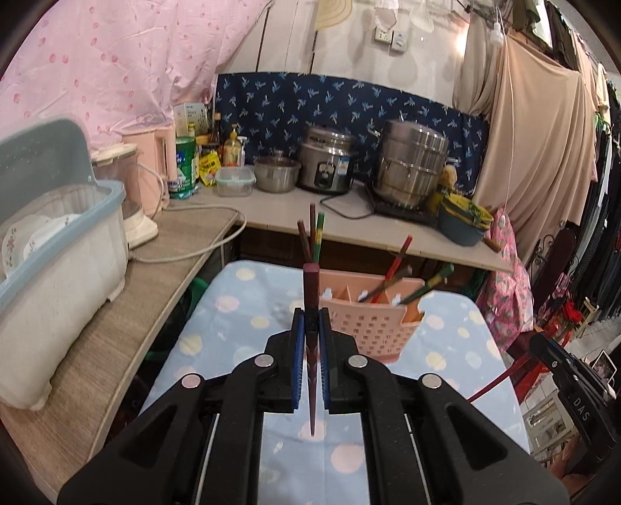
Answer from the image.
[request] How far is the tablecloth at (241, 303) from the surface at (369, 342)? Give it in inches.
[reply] 10.2 inches
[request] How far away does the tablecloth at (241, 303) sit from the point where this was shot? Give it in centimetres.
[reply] 45.8 centimetres
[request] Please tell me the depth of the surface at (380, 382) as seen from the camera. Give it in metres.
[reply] 0.067 metres
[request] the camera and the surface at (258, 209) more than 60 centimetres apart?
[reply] Yep
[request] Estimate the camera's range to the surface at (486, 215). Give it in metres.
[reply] 0.772 metres
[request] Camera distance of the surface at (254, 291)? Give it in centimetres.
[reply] 49.5 centimetres
